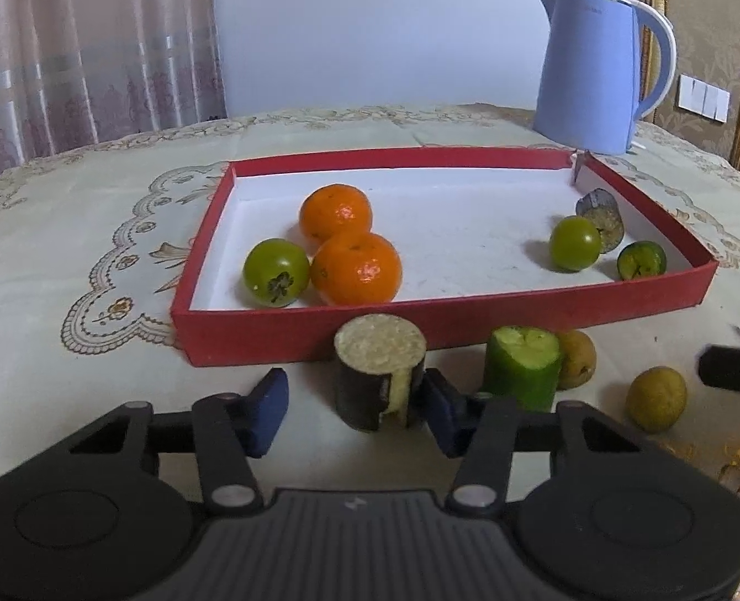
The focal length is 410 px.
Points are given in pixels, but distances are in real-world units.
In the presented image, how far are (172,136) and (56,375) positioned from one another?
17.50 inches

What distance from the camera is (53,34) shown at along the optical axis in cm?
55.2

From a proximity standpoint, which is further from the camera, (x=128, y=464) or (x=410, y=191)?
(x=410, y=191)

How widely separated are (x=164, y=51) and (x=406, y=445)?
48.50 inches

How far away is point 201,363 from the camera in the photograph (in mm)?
175

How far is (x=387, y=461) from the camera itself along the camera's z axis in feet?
0.47

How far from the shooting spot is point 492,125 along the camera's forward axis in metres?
0.54

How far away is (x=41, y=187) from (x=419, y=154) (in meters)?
0.45

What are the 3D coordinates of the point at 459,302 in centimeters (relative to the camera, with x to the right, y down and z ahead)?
(3.7, 0.1, 16.8)

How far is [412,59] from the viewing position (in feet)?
3.32

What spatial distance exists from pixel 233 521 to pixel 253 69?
132.2 centimetres

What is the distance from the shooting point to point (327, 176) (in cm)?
31.5

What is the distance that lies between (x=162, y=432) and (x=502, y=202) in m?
0.30

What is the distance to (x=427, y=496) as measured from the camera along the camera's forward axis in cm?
6.3

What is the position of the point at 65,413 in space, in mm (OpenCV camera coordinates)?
(-139, 55, 147)

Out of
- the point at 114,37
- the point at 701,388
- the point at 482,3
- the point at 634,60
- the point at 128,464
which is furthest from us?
the point at 482,3

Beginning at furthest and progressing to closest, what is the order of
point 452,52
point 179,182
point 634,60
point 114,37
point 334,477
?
point 452,52, point 114,37, point 634,60, point 179,182, point 334,477

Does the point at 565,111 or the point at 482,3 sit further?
the point at 482,3

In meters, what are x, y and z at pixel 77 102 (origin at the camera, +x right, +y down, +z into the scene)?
(-0.659, -0.438, 0.674)

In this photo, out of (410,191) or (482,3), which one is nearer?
(410,191)

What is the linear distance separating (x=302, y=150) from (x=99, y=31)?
2.445 ft

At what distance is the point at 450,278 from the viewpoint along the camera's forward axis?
0.767 ft

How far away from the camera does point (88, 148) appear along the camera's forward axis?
19.76 inches
